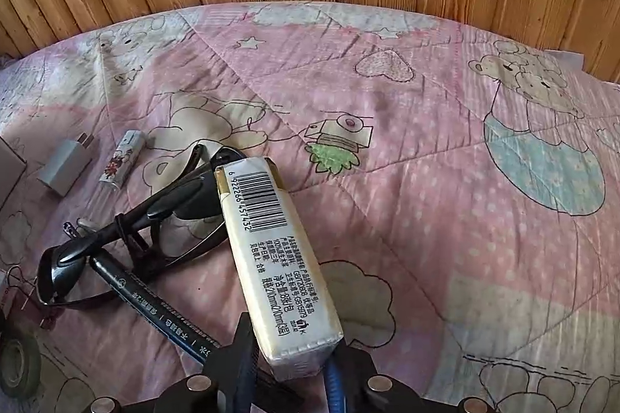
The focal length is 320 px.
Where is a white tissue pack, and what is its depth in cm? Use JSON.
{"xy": [273, 252], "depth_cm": 9.9}
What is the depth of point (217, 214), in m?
0.158
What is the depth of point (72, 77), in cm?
30.8
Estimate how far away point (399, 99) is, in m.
0.199
